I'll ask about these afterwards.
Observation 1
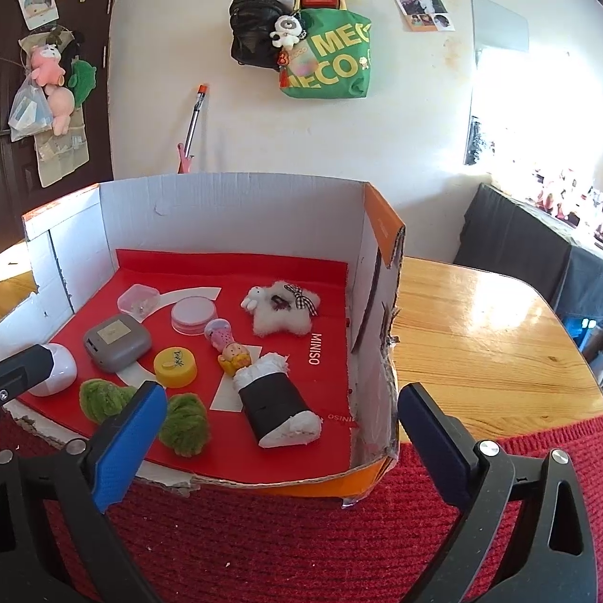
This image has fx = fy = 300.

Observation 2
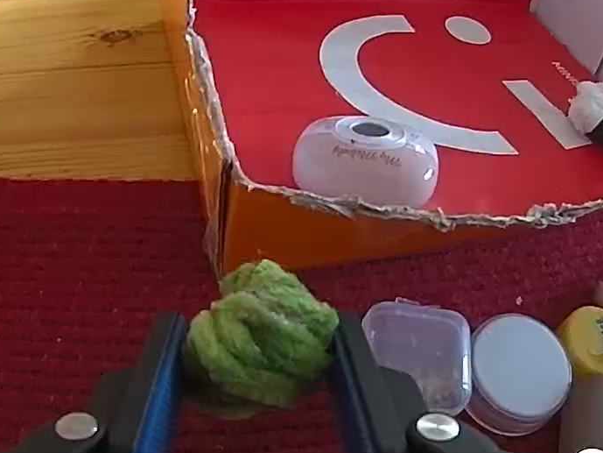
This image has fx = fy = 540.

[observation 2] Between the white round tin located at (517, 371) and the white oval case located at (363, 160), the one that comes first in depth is the white round tin.
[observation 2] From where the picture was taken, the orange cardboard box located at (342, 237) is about 15.2 cm away.
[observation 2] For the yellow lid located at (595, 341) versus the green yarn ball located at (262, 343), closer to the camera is the green yarn ball.
